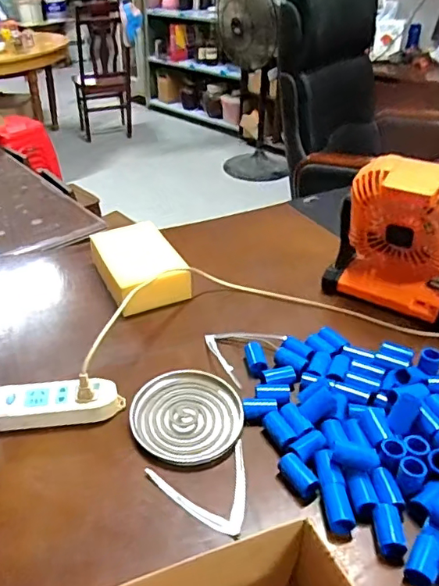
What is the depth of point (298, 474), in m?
0.59
